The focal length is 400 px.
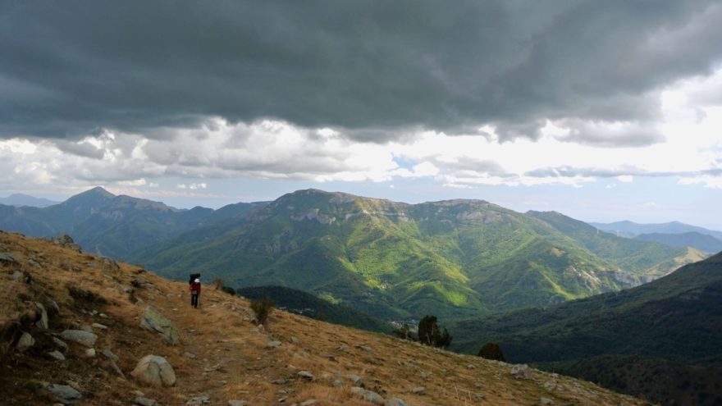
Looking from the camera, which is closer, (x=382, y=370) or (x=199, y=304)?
(x=382, y=370)

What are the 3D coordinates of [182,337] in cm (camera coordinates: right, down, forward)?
(-1275, 962, 2833)

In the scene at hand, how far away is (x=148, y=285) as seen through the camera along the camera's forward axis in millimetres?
41812

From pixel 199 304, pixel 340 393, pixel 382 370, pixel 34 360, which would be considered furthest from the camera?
pixel 199 304

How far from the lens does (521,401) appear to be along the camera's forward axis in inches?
1356

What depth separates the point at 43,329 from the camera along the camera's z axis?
18375mm

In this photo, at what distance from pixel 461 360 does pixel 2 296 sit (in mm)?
47007

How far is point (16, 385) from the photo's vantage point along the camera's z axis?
13.6 m

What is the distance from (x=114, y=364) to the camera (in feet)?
60.5

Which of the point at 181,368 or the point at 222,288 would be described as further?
the point at 222,288

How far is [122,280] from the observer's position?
126 feet

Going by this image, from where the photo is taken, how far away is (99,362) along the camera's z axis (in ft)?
59.9

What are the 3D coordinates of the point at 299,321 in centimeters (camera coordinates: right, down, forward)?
(-776, 1491, 4969)

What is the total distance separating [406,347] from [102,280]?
117 ft

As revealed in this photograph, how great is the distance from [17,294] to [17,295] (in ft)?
1.29

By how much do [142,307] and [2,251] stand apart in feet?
44.9

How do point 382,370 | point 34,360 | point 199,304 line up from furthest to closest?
1. point 199,304
2. point 382,370
3. point 34,360

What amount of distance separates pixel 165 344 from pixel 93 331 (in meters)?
4.25

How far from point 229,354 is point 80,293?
11488 mm

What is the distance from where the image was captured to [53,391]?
14.0m

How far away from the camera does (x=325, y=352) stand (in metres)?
34.6

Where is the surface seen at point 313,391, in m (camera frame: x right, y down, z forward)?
(-2.26, 9.05, 19.02)
